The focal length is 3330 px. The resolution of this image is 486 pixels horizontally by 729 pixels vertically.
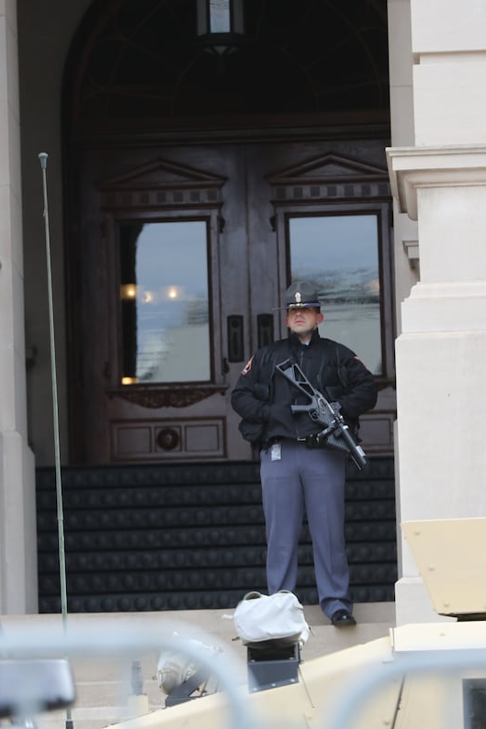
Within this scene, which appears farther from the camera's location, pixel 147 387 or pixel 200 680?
pixel 147 387

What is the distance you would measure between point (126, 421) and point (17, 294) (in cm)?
791

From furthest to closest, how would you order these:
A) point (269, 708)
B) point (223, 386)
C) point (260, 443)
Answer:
1. point (223, 386)
2. point (260, 443)
3. point (269, 708)

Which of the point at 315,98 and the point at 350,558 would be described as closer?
the point at 350,558

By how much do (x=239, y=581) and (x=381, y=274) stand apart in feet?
25.9

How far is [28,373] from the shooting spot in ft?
108

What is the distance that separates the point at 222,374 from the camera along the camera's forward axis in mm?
32752

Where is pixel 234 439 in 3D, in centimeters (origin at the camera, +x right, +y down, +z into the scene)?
(-8, 73, 3248)

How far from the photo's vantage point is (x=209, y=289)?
3309 cm

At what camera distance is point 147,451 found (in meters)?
32.7

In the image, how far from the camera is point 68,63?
33153mm

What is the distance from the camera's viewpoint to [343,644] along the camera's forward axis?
2052cm

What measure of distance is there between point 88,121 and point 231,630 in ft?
41.0

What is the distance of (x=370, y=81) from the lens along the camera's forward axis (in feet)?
107

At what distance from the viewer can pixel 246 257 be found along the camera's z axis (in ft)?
108

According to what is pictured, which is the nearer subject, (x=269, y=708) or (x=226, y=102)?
(x=269, y=708)

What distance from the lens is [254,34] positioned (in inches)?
1280

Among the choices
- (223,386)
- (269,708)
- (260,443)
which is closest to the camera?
(269,708)

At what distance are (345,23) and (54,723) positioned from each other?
14940 mm

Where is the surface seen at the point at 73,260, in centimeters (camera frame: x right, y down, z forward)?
(-168, -104, 3311)

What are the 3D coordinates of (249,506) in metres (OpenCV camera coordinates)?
(0.05, 1.14, 26.76)

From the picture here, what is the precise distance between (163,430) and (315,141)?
128 inches

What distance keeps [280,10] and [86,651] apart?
82.6 feet
